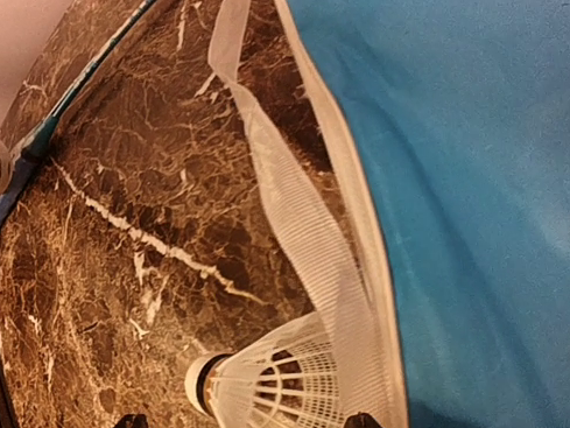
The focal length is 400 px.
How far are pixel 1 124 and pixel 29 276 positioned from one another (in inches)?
14.85

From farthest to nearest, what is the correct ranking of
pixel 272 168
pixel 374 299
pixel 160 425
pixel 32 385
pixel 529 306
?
pixel 32 385
pixel 160 425
pixel 272 168
pixel 374 299
pixel 529 306

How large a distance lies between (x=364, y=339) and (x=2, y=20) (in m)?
0.628

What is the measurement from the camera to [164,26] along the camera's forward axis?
0.276 metres

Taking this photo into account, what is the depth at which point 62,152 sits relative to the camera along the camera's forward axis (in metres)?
0.312

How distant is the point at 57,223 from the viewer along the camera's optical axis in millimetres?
281

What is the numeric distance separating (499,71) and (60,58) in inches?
18.40

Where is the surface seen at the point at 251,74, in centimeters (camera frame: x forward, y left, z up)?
(20.6, 1.7, 7.5)

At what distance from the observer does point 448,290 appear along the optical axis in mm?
101

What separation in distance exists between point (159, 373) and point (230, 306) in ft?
0.184

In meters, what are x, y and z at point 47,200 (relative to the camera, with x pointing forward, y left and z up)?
(0.304, 0.206, 0.014)

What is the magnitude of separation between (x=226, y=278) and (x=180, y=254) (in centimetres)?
3.5

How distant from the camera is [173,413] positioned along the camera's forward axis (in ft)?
0.558

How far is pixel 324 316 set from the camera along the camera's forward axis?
0.107 meters

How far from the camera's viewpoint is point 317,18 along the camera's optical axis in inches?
5.91

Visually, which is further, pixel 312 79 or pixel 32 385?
pixel 32 385

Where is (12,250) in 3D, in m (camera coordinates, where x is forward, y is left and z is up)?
(0.326, 0.266, -0.033)

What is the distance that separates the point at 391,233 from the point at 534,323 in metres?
0.049

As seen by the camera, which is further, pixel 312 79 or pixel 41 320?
pixel 41 320

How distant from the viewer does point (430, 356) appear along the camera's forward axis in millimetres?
98

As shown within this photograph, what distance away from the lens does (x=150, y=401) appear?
17.9 centimetres

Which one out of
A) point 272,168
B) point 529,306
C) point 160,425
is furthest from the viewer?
point 160,425

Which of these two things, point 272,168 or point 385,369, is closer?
point 385,369
